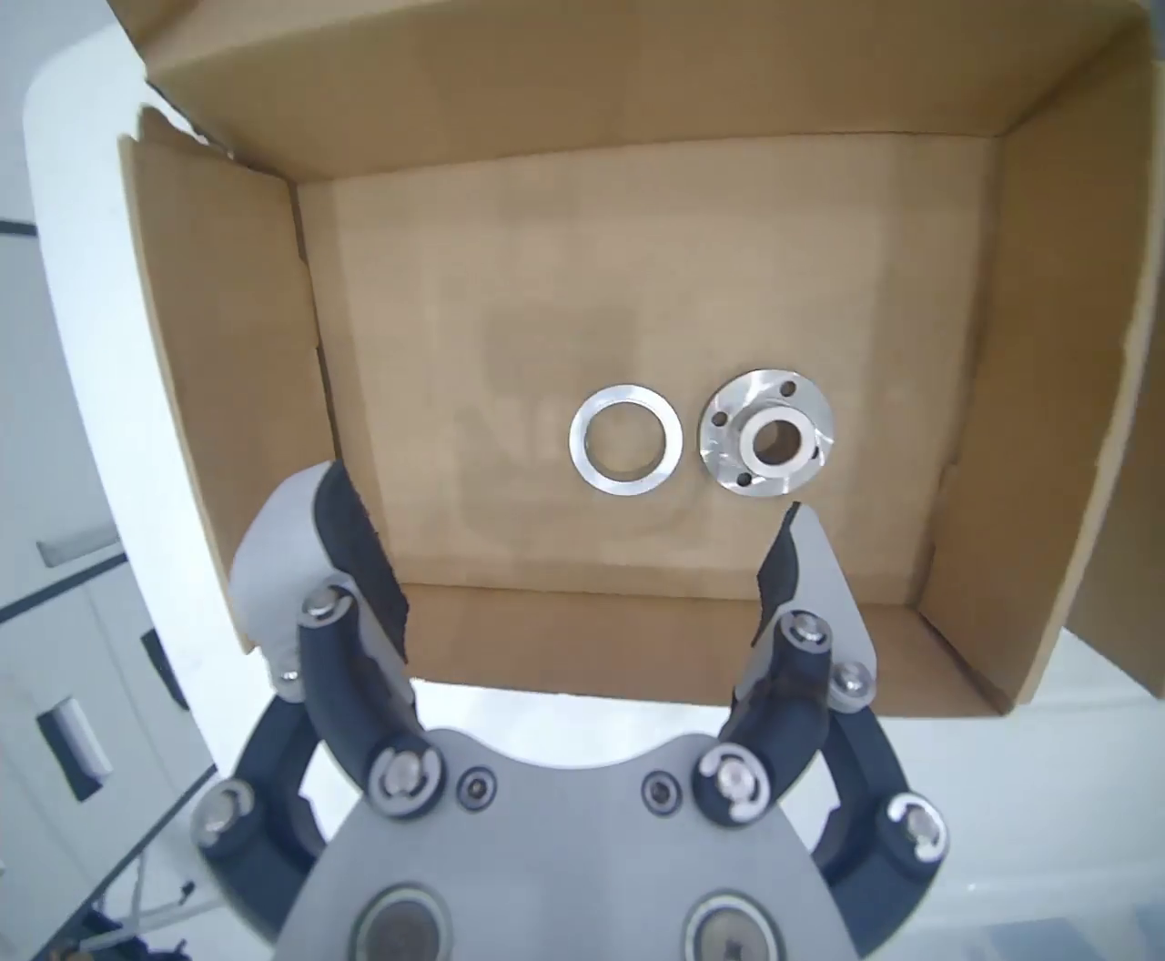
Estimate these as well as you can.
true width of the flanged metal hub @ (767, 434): 5.7 centimeters
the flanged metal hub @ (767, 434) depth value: 18.5 centimeters
